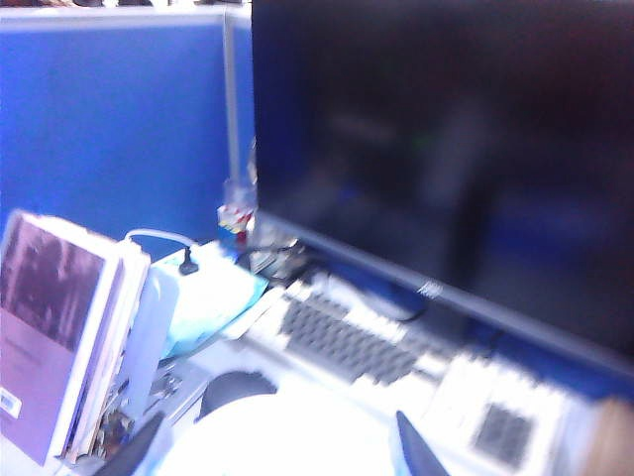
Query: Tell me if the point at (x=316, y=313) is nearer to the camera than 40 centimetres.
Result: no
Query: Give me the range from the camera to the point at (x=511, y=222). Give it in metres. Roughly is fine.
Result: 0.49
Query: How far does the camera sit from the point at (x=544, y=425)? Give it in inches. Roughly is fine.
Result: 22
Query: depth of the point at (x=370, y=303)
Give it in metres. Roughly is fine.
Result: 0.83
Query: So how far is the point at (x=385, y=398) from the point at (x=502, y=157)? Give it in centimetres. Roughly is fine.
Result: 34
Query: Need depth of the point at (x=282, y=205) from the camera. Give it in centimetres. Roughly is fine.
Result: 69
